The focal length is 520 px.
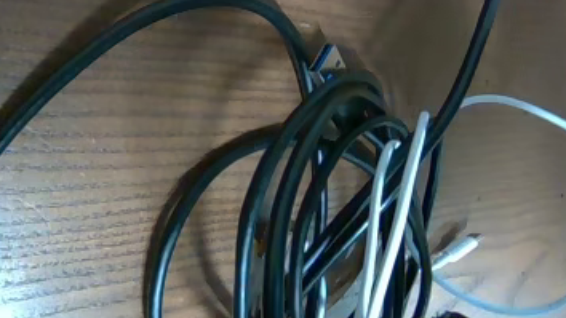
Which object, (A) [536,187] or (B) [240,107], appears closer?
(B) [240,107]

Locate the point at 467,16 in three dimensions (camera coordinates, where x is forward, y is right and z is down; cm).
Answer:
(23.8, 7.8, -6.2)

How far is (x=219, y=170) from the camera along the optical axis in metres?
0.162

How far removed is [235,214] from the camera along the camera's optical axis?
174 millimetres

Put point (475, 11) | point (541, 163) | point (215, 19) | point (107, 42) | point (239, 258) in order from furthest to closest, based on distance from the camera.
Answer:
point (541, 163) → point (475, 11) → point (239, 258) → point (215, 19) → point (107, 42)

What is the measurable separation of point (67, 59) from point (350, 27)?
0.104 metres

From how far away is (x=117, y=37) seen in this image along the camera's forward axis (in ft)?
0.413

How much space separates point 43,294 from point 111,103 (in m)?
0.055

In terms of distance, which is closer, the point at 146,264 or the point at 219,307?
the point at 146,264

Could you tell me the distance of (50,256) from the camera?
0.131 m

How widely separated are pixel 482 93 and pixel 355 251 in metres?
0.106

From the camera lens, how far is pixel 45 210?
0.415 ft

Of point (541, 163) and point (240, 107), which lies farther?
point (541, 163)

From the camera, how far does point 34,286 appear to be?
0.427ft

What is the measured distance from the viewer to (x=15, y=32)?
11.1cm

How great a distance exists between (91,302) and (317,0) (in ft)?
0.388

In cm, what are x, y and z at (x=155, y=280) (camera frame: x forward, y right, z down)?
(15.6, -3.9, 3.7)

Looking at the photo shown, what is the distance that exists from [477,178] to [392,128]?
116 millimetres

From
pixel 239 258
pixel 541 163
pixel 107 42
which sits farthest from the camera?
pixel 541 163

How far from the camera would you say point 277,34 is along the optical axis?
16.5 cm

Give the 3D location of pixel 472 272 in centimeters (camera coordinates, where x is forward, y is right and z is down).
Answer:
(31.6, 10.7, 6.5)

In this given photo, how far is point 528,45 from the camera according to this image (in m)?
0.284

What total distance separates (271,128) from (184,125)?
0.114 ft
